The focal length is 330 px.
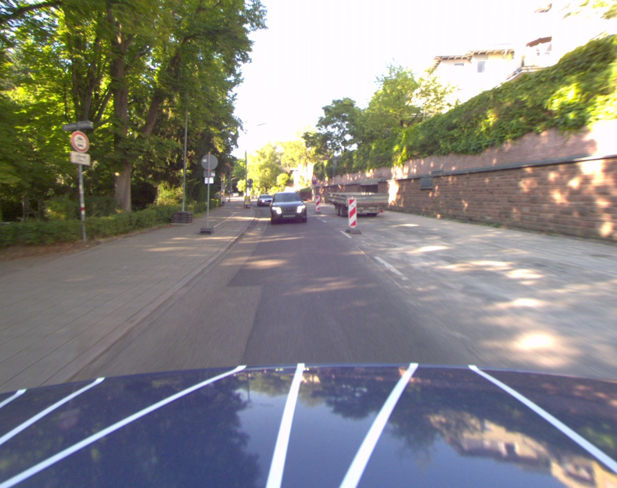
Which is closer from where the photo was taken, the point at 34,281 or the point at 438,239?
the point at 34,281

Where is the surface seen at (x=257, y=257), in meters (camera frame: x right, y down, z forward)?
(-1.36, 0.31, 9.01)

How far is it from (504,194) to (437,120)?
802 centimetres

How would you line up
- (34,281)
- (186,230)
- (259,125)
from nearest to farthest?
(34,281)
(186,230)
(259,125)

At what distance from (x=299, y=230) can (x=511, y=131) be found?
9.38 metres

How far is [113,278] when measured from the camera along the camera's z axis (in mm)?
6614

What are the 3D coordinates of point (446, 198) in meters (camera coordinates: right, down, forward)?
(7.10, -2.42, 17.16)

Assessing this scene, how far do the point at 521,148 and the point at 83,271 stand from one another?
1467 centimetres

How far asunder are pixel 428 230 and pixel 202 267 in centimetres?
929

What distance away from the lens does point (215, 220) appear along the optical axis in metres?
18.6

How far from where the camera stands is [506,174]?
494 inches

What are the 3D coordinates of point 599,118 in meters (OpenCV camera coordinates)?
(8.26, -3.58, 9.24)

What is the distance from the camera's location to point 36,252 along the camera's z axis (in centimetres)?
899

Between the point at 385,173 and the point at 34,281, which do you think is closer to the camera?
the point at 34,281

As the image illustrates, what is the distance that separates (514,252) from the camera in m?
8.83

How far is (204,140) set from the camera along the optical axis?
61.9ft

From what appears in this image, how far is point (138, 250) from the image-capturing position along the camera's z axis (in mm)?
9346

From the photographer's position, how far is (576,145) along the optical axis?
33.3ft

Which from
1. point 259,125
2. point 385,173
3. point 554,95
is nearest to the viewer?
point 554,95

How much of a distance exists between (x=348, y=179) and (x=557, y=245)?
29.1 m

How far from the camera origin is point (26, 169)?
10410 mm

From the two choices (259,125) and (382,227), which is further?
(259,125)

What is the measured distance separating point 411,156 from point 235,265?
1808cm
